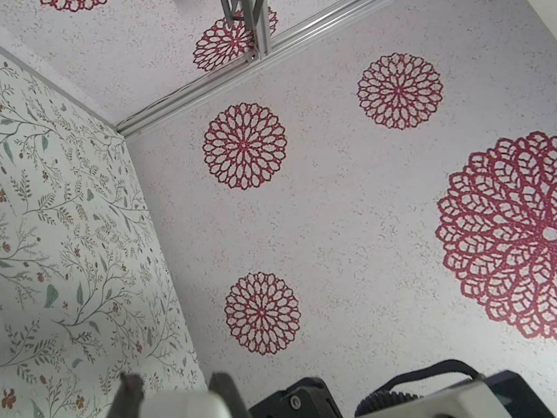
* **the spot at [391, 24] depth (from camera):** 925mm
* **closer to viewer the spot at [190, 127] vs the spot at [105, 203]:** the spot at [105, 203]
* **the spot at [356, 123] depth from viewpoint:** 908mm
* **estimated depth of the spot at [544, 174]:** 898mm
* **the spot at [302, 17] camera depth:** 874mm
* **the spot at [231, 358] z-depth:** 867mm
